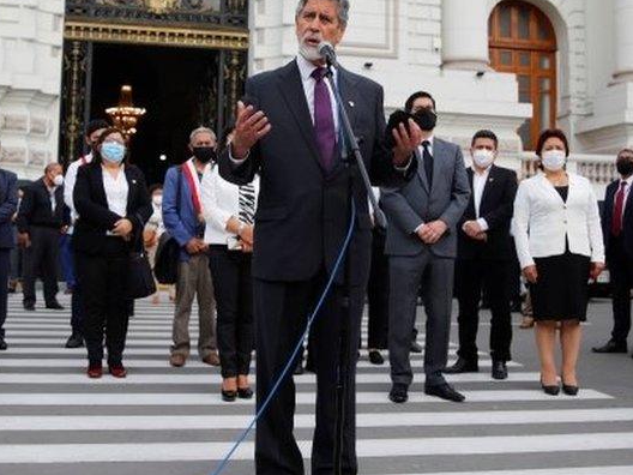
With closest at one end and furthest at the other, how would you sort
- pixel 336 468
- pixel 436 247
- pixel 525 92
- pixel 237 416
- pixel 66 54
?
1. pixel 336 468
2. pixel 237 416
3. pixel 436 247
4. pixel 66 54
5. pixel 525 92

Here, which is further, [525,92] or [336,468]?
[525,92]

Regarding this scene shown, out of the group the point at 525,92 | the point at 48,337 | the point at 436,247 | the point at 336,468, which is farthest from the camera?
the point at 525,92

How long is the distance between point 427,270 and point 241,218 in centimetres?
170

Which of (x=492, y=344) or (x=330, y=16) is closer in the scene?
(x=330, y=16)

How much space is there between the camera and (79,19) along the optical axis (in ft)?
61.1

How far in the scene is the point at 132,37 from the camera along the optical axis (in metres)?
18.8

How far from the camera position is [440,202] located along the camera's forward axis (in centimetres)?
705

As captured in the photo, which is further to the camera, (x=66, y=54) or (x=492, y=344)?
(x=66, y=54)

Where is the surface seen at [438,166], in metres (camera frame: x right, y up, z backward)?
(1.08, 0.63, -7.07)

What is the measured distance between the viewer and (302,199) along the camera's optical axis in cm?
384

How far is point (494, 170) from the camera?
8176mm

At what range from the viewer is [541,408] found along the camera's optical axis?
6443mm

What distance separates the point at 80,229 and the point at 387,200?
2901mm

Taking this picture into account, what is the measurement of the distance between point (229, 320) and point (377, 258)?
2.76 m

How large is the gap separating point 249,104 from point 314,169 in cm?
48

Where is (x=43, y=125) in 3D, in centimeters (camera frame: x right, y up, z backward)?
(-607, 250, -1763)

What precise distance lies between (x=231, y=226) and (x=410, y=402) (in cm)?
206

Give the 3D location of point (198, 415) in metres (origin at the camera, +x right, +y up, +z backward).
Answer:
(-0.87, -1.31, -5.90)

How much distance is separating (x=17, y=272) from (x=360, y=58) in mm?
8887

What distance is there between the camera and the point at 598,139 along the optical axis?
22001 mm

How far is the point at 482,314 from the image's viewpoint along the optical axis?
13.8 meters

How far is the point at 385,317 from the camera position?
8.97 m
